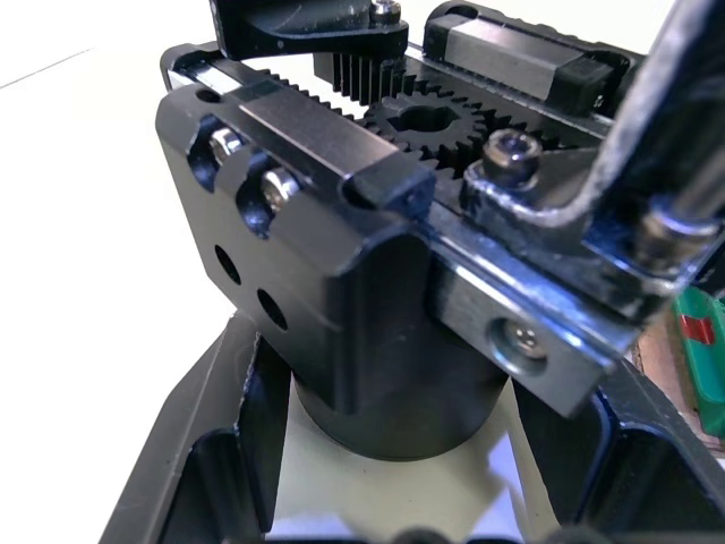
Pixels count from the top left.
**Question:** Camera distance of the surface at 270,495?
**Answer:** 6.9 centimeters

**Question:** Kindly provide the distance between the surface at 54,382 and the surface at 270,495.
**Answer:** 6.3 centimeters

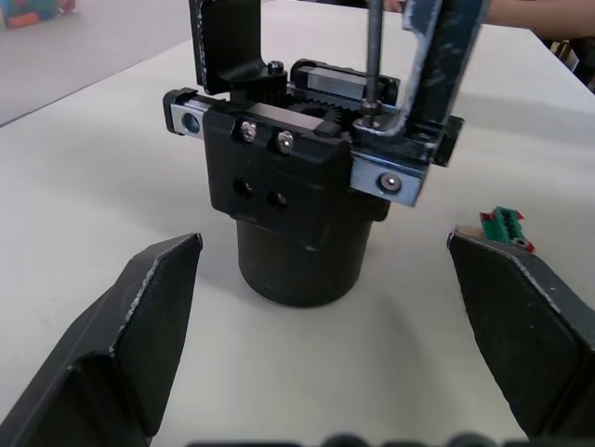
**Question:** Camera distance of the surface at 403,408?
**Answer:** 10.5 centimeters

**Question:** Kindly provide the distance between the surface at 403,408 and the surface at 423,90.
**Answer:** 8.7 centimeters

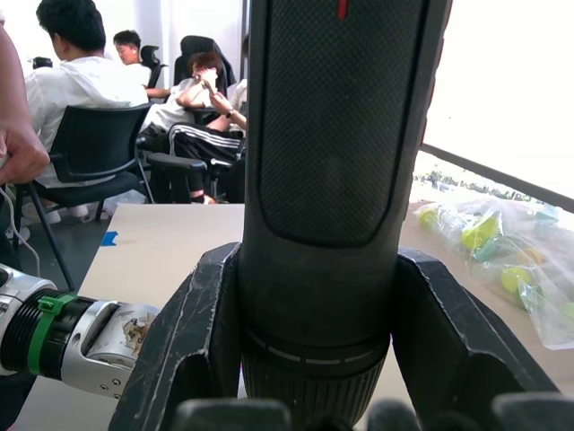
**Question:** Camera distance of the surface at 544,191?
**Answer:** 79.2 centimeters

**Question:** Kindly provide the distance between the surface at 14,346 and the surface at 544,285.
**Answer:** 53.7 centimeters

